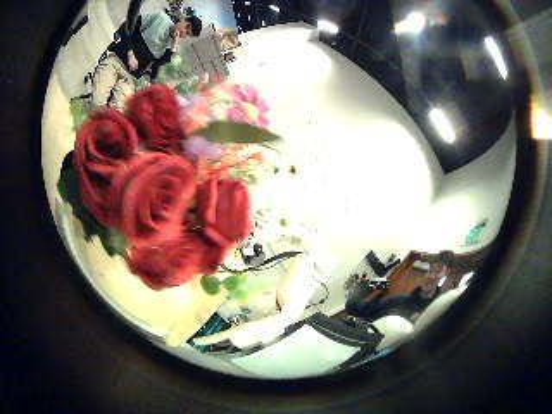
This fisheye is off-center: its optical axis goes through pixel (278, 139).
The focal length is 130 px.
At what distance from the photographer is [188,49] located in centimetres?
135.9

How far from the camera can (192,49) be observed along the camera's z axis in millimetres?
1390
